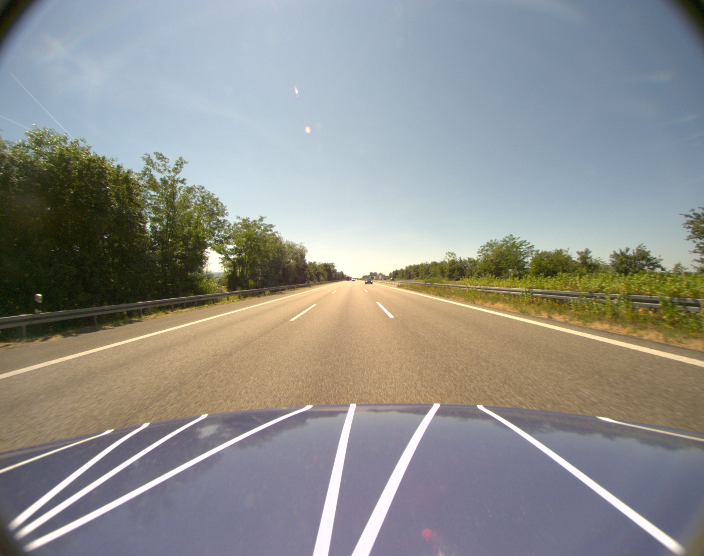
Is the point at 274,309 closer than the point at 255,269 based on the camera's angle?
Yes

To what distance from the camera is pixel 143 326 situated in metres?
10.1

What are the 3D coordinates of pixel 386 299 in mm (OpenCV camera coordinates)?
(2422, 1362, 17968)

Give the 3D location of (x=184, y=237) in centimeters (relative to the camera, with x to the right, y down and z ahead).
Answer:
(-1322, -342, 1939)

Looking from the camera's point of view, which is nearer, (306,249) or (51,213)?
(51,213)

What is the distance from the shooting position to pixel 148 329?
921 cm

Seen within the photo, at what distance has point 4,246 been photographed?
9.02 meters

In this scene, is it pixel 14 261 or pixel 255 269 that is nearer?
pixel 14 261

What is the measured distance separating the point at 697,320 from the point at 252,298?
24.5m

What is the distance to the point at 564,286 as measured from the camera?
9.57m

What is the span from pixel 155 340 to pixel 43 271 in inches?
321

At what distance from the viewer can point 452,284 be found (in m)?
21.5

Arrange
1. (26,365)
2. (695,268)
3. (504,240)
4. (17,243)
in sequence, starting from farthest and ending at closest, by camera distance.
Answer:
(504,240) > (695,268) > (17,243) > (26,365)

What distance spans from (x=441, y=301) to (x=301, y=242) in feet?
142

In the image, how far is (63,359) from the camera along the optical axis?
5752mm

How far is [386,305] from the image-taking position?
47.2ft

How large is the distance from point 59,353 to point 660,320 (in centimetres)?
1519

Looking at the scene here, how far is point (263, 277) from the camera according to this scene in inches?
1443

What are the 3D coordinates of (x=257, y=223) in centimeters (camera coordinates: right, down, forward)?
(-1235, -731, 3185)

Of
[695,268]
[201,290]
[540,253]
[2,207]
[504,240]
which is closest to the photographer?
[2,207]

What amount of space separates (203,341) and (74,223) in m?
10.9

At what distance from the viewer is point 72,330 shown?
10.1 m

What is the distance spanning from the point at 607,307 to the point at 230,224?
33.4 m
